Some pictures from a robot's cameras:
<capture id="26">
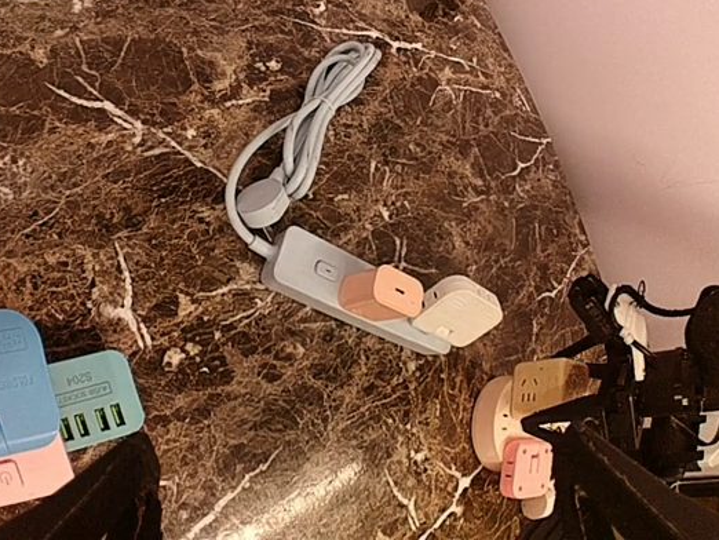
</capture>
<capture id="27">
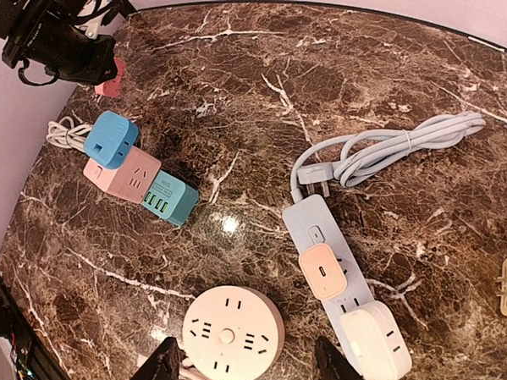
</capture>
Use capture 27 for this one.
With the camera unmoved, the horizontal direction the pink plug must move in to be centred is right.
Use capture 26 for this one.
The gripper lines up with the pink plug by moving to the right.
